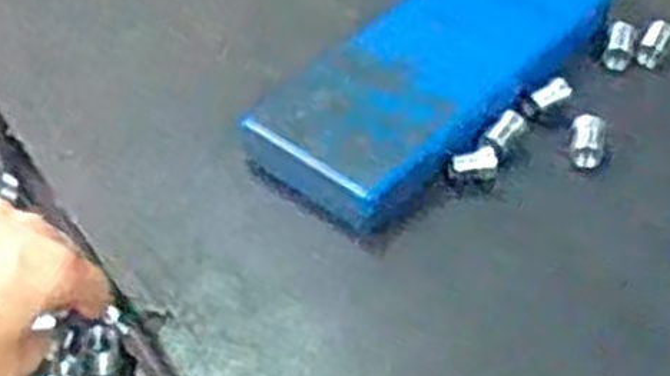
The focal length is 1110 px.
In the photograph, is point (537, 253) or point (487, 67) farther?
point (487, 67)

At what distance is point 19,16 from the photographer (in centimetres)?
68.7

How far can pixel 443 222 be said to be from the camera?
1.862ft

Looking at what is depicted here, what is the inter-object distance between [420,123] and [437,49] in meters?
0.059

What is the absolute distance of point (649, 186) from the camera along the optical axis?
23.30 inches

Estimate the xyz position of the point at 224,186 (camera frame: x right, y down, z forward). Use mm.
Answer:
(-58, 0, 589)

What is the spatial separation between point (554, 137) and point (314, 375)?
201mm

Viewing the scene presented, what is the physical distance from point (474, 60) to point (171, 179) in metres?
0.181

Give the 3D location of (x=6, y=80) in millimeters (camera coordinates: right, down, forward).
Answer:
(-187, -60, 653)

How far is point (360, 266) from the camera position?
548mm

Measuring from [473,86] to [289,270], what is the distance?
0.506 feet

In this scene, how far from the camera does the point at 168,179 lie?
0.597 metres

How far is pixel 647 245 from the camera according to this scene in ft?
1.853

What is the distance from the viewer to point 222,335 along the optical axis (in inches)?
20.51

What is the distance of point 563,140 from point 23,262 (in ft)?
0.980

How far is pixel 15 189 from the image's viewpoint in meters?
0.613

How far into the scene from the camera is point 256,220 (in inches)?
22.50

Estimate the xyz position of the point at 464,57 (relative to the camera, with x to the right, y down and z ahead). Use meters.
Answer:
(0.073, -0.073, 0.628)

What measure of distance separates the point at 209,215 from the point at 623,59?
0.880 feet
